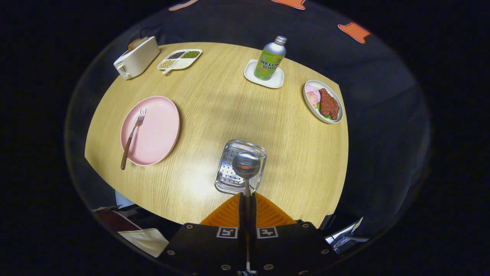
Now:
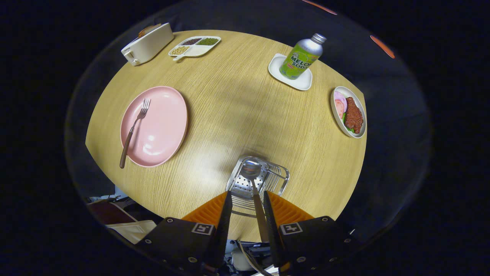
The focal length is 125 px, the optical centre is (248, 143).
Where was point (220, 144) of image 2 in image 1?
[208, 140]
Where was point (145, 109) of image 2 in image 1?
[142, 117]
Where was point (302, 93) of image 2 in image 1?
[275, 91]
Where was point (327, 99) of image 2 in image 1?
[300, 93]
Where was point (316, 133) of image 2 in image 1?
[292, 123]
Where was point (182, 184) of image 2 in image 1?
[178, 180]
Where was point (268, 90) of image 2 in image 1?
[245, 91]
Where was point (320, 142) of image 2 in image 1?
[298, 131]
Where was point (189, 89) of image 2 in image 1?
[179, 97]
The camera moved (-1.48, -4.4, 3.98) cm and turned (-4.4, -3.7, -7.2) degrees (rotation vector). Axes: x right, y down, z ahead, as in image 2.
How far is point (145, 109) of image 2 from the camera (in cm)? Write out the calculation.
Same point in image 1: (142, 117)
Lens distortion: too large to triangulate
Depth by eye: about 22.4 cm
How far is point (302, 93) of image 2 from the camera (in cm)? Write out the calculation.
Same point in image 1: (275, 91)
Lens distortion: too large to triangulate
Depth by eye: about 29.8 cm
